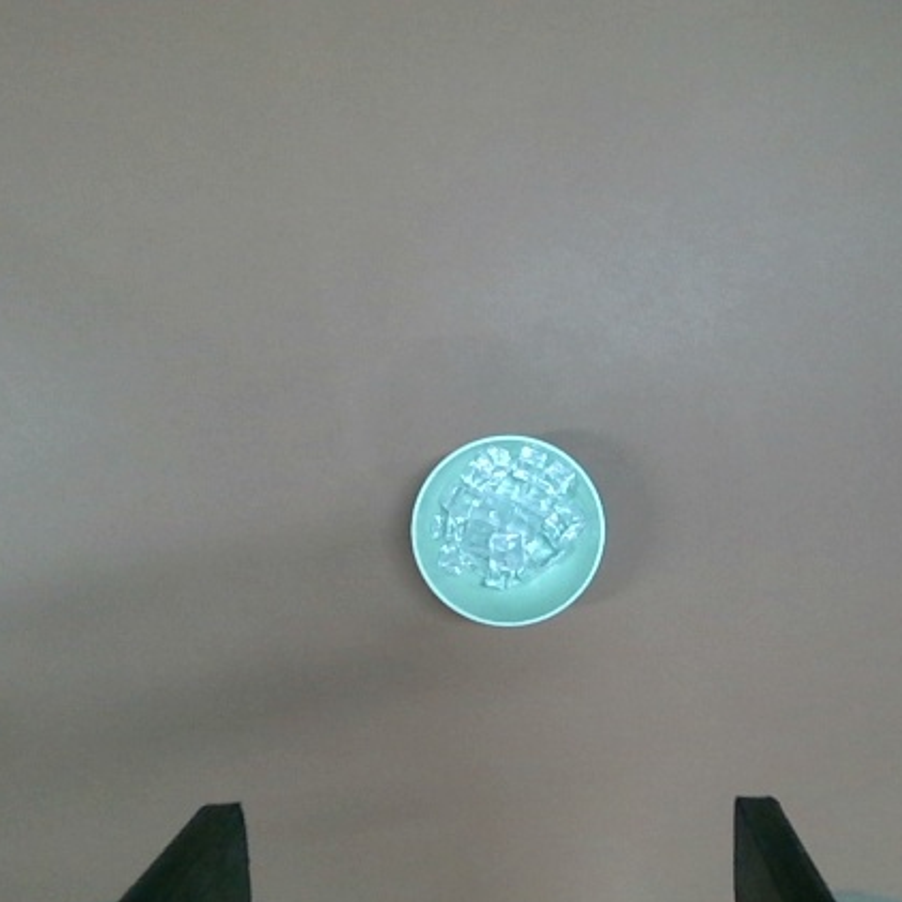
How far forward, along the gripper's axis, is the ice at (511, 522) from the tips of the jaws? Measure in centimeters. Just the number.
43.8

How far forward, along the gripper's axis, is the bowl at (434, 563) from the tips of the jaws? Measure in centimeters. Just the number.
42.9

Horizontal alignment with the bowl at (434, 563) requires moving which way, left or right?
left

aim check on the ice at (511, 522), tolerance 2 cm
yep

